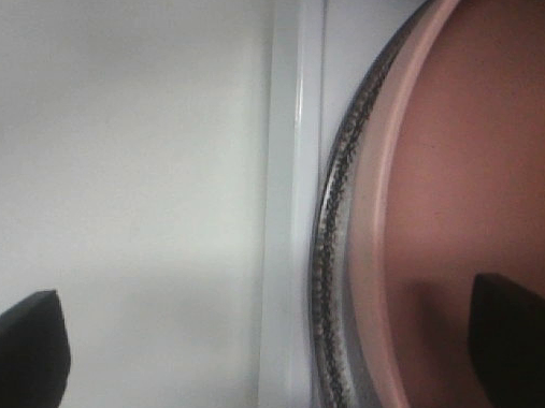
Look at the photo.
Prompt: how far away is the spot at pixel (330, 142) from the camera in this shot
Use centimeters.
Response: It's about 17.5 cm away.

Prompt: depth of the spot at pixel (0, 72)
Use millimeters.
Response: The spot at pixel (0, 72) sits about 187 mm away.

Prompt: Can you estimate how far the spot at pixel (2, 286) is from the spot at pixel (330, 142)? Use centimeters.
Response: Looks like 12.3 cm.

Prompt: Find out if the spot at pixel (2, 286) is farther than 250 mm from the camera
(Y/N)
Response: N

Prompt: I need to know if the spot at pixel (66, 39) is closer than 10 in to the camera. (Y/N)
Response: Y

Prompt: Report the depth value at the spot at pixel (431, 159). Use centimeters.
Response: It's 17.2 cm away.

